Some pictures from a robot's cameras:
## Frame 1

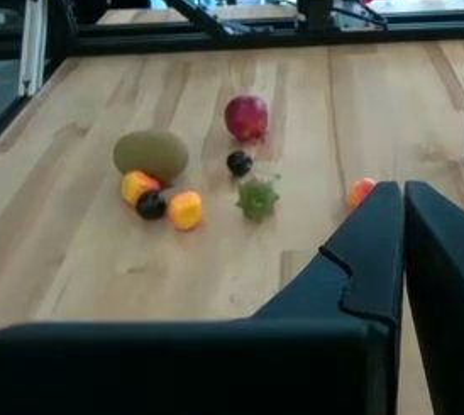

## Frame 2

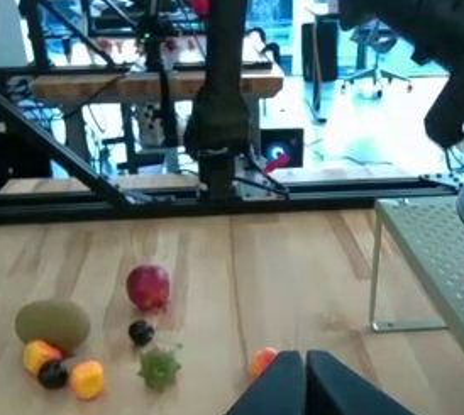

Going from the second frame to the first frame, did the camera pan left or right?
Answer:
Left.
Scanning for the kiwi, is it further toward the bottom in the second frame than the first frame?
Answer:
Yes.
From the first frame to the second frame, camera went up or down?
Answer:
Up.
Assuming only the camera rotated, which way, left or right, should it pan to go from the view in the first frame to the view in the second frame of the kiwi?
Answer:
Right.
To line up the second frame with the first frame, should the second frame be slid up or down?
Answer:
Up.
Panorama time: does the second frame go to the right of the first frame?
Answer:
Yes.
